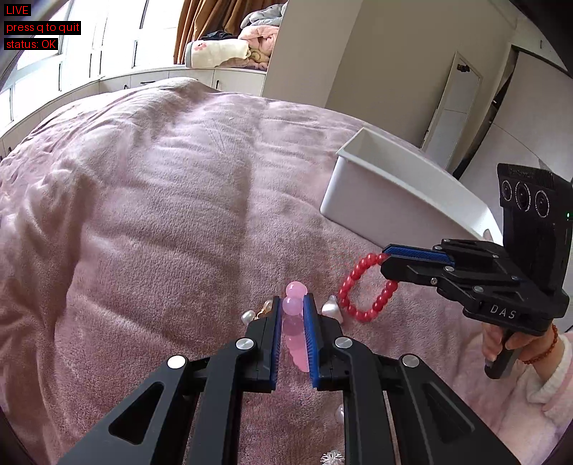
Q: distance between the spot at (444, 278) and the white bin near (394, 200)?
13.4 cm
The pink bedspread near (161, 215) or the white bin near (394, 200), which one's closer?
the pink bedspread
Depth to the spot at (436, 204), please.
20.0 cm
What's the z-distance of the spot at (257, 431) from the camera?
11.4 cm
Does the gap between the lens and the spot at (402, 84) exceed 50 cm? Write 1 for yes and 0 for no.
1
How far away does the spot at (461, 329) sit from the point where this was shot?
21.6 cm
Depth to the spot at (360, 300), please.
21.6 cm
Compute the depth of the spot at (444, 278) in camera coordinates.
11.6 cm
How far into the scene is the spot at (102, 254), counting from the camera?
14.5 cm
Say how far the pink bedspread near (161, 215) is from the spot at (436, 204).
28.6 cm
